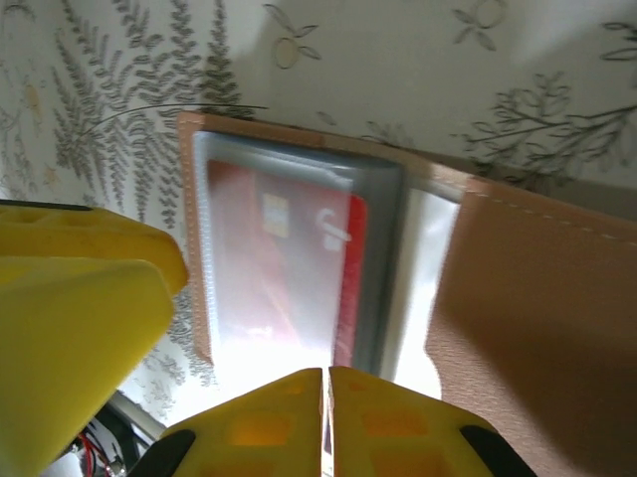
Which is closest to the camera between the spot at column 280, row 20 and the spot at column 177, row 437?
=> spot at column 177, row 437
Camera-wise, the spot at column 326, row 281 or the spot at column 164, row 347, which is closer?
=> spot at column 326, row 281
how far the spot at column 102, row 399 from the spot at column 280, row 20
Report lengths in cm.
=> 9.8
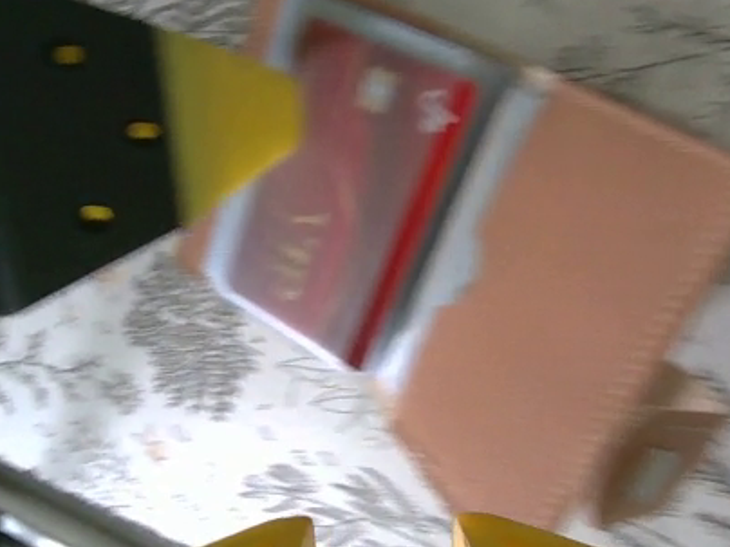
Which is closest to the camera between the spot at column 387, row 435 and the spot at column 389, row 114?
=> spot at column 389, row 114
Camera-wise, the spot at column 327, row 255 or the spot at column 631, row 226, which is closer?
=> spot at column 631, row 226
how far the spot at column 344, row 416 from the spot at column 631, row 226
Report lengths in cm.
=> 11.4
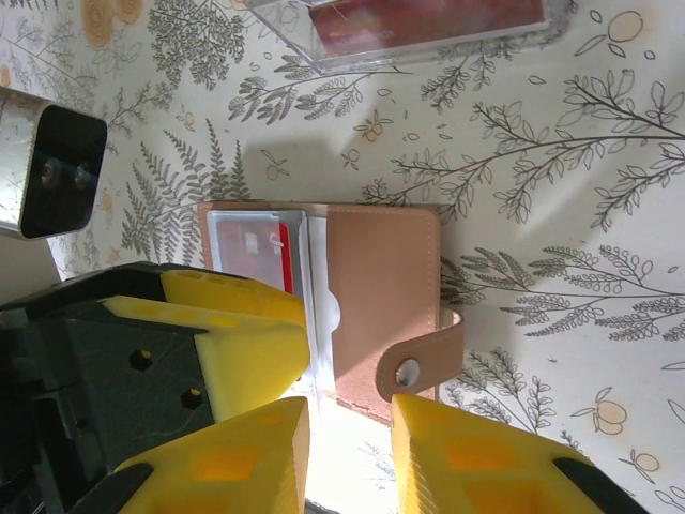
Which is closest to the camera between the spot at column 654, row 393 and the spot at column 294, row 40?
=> spot at column 654, row 393
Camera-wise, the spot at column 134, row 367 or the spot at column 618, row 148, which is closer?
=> spot at column 134, row 367
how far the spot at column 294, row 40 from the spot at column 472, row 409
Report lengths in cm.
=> 19.1
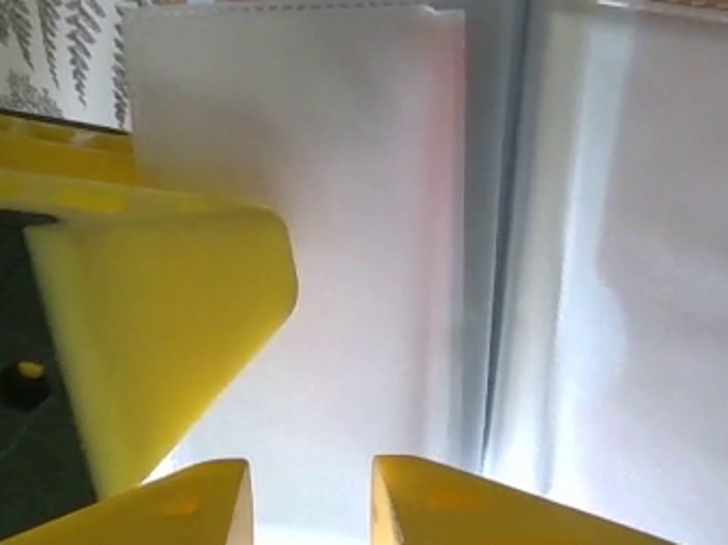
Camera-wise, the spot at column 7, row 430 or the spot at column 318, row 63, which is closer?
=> spot at column 7, row 430
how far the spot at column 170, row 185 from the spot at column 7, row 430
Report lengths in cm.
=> 5.1
